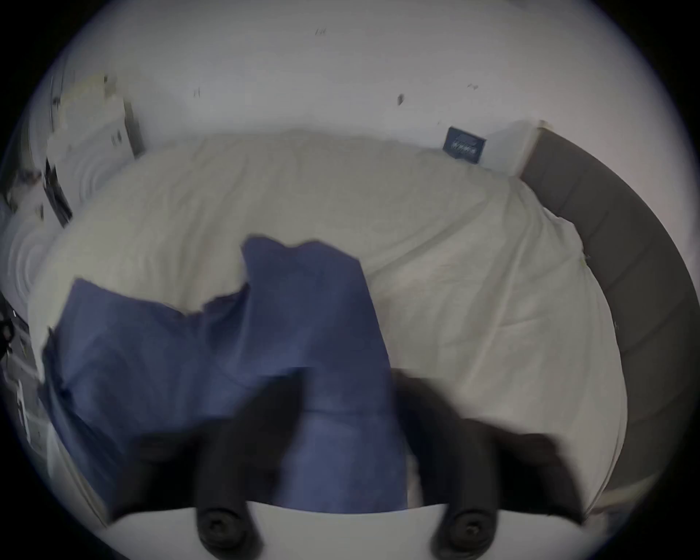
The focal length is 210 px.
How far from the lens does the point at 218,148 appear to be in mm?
526

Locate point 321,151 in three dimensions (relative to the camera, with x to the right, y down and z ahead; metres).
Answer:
(-0.079, -0.351, 0.489)

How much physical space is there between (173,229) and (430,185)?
0.513 metres

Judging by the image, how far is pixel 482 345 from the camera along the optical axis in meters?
0.190

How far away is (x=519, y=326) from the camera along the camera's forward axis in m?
0.205

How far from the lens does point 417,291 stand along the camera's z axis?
0.224 meters

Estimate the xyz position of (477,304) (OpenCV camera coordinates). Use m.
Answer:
(0.153, 0.029, 0.219)

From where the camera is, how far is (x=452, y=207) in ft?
1.151

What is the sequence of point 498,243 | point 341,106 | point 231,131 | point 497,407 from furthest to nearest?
point 231,131 → point 341,106 → point 498,243 → point 497,407

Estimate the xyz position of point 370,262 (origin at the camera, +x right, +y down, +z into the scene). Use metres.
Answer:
(0.024, -0.022, 0.247)

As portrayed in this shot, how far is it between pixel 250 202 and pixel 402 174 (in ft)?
1.098

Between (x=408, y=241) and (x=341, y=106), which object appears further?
(x=341, y=106)

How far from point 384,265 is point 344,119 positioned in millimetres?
771

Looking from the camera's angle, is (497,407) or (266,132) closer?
(497,407)

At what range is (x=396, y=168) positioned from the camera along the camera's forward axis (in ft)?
1.470

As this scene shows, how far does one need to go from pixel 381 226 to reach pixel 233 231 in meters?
0.215

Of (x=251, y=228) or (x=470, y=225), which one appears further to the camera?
(x=470, y=225)

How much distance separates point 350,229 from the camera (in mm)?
282

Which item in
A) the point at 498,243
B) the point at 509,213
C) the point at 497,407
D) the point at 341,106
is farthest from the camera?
the point at 341,106

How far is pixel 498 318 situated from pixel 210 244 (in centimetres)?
39.0

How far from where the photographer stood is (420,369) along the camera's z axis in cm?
17.1

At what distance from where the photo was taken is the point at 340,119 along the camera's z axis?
67.6 cm

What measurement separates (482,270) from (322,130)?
82.0cm
